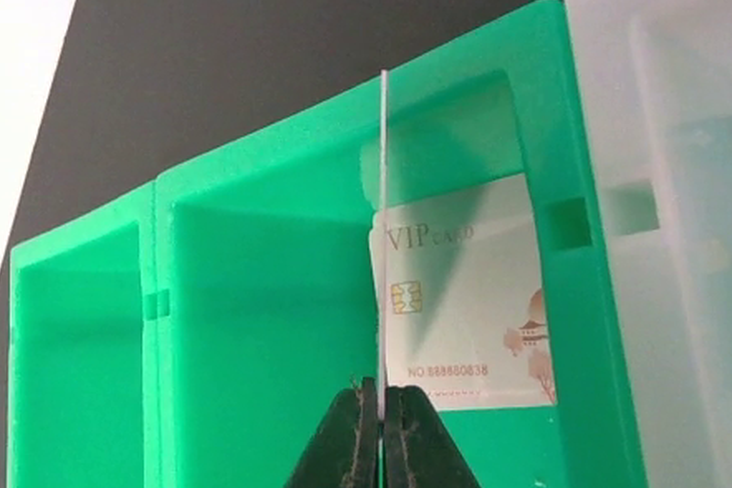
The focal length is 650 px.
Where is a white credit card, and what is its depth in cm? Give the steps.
Position in the image: (466, 334)
Opposite edges: (446, 194), (475, 407)
Apparent size = √((475 − 446)² + (407 − 194)²) = 215 px
Real size ≈ 5.8 cm
Distance from the camera = focal length × real size ÷ apparent size = 650 × 5.8 ÷ 215 = 17.5 cm
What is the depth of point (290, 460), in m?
0.172
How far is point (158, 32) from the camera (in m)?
0.355
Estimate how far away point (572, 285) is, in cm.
8.9
